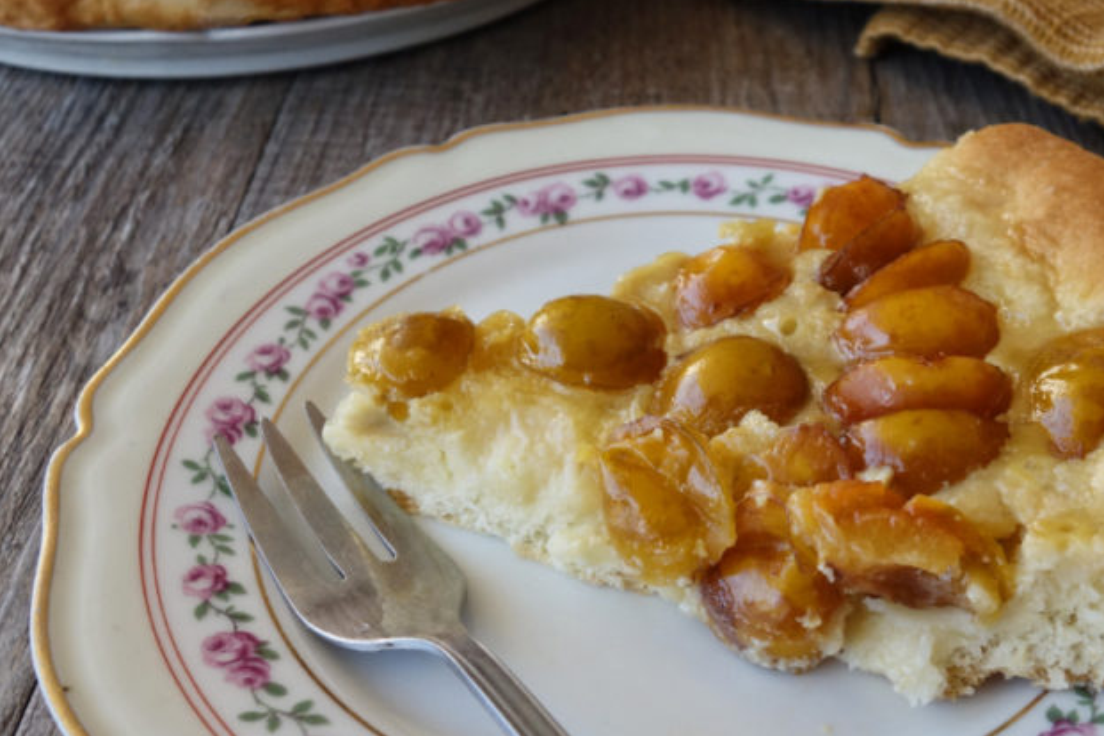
distance the spot at <432, 280> and the slice of tart located at <880, 425>
Answer in centimeters. Return JSON. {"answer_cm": 9.9}
Say the depth of the mirabelle plum located at <896, 546>. Answer in centimeters. Return JSON. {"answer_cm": 26.2}
Compare the depth of the spot at <242, 735> and the spot at <422, 445>. Which is farther? Return JSON. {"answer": "spot at <422, 445>"}
Looking at this photo, what's the depth of the slice of tart located at <880, 425> in centimeters? Return JSON. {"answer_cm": 27.7}
What distance is the spot at <728, 516> from the camera at in centimeters? Return JSON. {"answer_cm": 27.4}
